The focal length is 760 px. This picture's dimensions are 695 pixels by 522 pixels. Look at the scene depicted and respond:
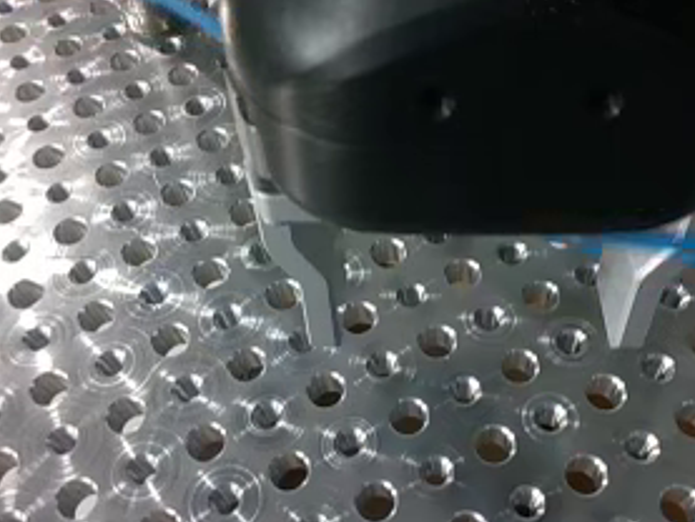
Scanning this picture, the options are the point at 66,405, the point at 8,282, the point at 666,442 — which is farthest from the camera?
the point at 8,282

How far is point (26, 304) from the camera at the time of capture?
19.7cm

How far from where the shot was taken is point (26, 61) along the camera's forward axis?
24.6 cm

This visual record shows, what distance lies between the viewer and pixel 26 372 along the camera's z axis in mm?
186

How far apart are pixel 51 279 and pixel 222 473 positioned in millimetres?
70

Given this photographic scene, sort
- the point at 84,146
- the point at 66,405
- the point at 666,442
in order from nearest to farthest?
the point at 666,442, the point at 66,405, the point at 84,146

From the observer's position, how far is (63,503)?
0.167 meters

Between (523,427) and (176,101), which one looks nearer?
(523,427)

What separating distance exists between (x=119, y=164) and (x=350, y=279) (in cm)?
7.6

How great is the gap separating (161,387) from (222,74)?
0.333 ft

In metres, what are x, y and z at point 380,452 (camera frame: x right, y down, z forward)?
(0.007, 0.042, 0.165)

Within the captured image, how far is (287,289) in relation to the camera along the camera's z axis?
192mm

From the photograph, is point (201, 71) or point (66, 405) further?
point (201, 71)

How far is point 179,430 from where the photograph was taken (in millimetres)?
173

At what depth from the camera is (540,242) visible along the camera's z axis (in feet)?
0.625

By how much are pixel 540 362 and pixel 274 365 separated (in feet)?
0.204

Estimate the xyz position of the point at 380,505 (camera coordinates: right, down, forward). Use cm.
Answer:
(0.7, 5.3, 16.2)

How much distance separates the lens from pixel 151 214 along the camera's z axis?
208 millimetres

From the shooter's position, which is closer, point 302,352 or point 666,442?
point 666,442

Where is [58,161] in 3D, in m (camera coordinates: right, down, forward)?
(-0.079, -0.027, 0.222)

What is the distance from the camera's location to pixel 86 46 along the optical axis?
248mm

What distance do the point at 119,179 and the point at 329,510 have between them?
0.365 ft
